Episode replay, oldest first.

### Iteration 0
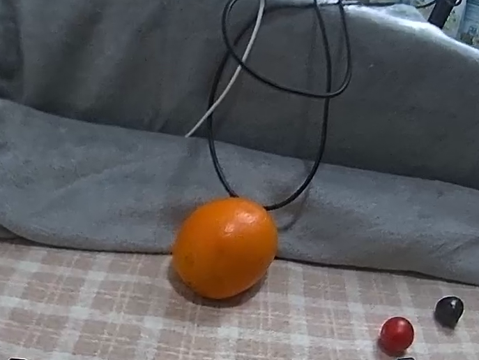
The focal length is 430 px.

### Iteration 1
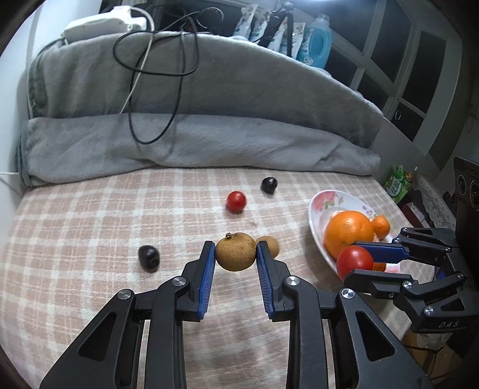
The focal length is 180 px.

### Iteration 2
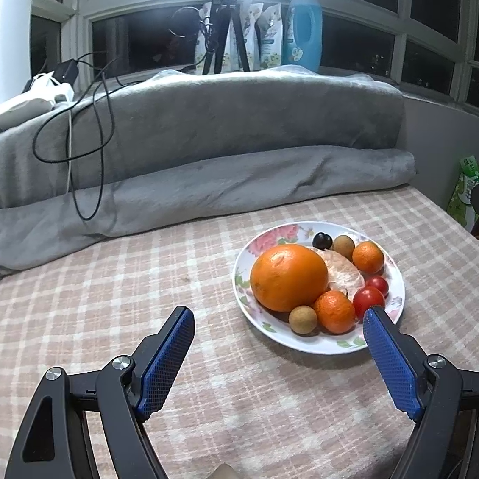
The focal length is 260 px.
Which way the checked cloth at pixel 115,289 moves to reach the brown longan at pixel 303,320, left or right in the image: right.
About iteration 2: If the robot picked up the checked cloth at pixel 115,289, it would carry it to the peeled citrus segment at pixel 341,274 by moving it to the right in the frame.
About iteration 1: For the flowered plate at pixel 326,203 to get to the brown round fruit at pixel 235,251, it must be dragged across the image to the left.
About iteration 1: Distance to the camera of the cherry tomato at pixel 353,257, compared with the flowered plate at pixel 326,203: closer.
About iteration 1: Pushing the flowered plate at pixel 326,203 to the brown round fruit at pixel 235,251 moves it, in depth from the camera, closer
